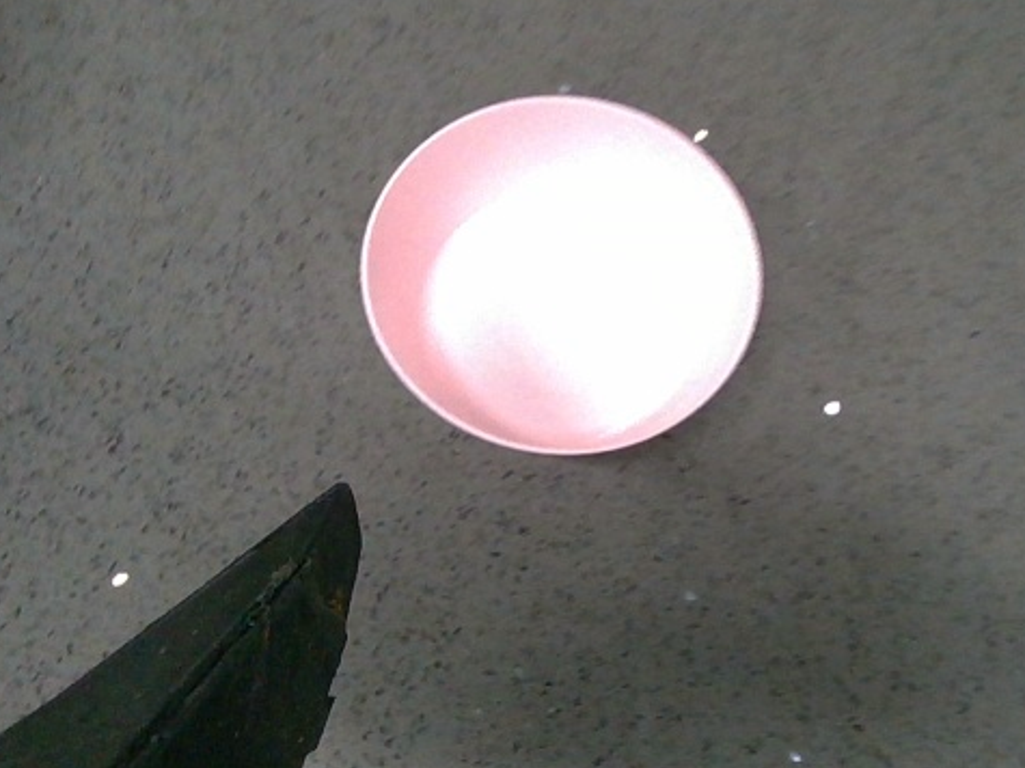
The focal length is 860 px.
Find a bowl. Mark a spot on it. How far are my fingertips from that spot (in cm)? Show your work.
Where the fingertips would meet: at (694, 507), depth ≈ 10.0 cm
Bowl: at (562, 251), depth ≈ 31.0 cm
Forward = object depth - fingertip depth = 31.0 - 10.0 = 21.0 cm
Right of the fingertips ≈ -3.1 cm
Down from the fingertips ≈ -4.5 cm
Total distance = √(forward² + right² + down²) = √(21.0² + (-3.1)² + (-4.5)²) = 21.7 cm
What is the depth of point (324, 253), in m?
0.301
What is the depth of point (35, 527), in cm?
25.3
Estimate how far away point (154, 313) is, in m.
0.283
